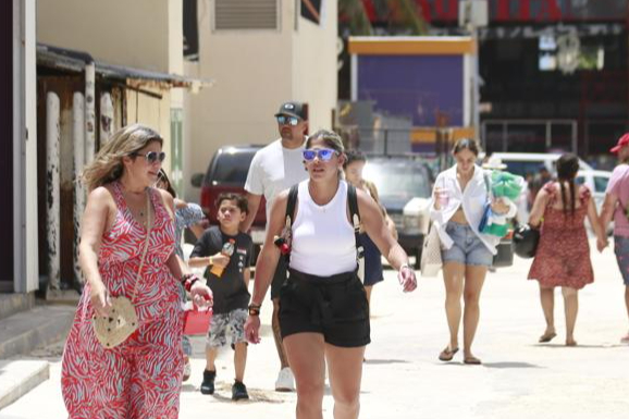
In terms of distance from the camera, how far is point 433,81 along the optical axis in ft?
153

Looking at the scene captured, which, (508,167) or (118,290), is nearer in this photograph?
(118,290)

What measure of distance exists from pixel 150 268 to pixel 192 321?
2157 millimetres

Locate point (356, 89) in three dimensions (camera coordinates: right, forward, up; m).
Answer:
(1.02, 45.82, 2.90)

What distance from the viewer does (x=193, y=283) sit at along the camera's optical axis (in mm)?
8602

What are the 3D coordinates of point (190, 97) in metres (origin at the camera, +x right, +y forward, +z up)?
(-2.41, 37.09, 2.19)

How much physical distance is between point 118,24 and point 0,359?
36.4ft

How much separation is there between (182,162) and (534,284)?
5.35m

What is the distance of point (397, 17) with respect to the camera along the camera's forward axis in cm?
5463

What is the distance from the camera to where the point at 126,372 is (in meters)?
8.66

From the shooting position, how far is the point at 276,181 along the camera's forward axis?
41.8 feet

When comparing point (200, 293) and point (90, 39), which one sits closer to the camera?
point (200, 293)

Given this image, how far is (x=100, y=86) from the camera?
20.9 meters

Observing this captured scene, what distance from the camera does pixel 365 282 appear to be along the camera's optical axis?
1282cm

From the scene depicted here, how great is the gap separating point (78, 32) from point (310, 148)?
15723 mm

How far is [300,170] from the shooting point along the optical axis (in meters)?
12.7

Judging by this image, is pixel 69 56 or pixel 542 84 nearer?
pixel 69 56

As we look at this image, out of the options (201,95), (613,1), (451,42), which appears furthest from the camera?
(613,1)

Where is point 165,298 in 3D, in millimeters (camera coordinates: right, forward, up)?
(-680, 8675, -409)

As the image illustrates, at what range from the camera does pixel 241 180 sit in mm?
27204

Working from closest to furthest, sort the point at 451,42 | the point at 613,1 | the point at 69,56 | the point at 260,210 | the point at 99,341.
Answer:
the point at 99,341 < the point at 69,56 < the point at 260,210 < the point at 451,42 < the point at 613,1

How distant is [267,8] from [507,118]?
130ft

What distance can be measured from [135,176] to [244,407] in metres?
3.77
